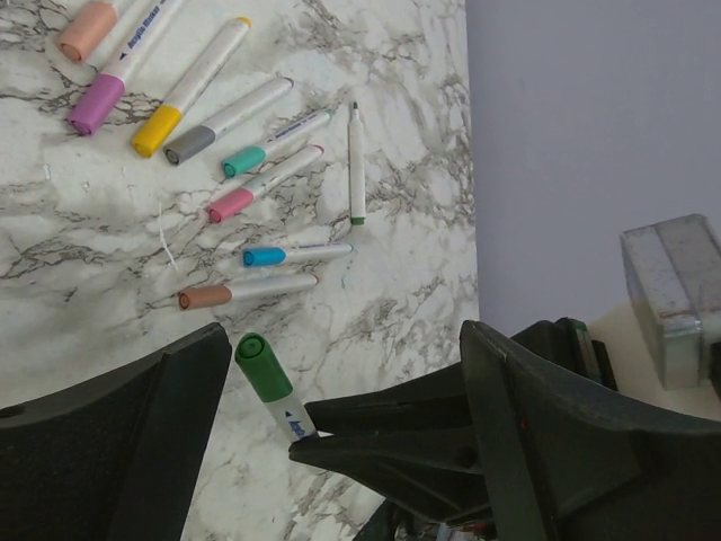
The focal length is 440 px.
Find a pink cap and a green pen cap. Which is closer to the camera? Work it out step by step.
Pink cap: at (106, 90), depth ≈ 20.9 cm
Green pen cap: at (256, 360), depth ≈ 15.1 cm
Depths: 15.1 < 20.9
Closer: green pen cap
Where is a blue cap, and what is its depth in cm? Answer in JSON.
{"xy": [254, 256], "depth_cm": 29.6}
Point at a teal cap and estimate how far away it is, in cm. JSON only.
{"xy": [251, 157], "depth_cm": 29.1}
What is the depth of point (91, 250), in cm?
21.5
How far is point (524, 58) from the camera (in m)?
0.68
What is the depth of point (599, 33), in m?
0.63
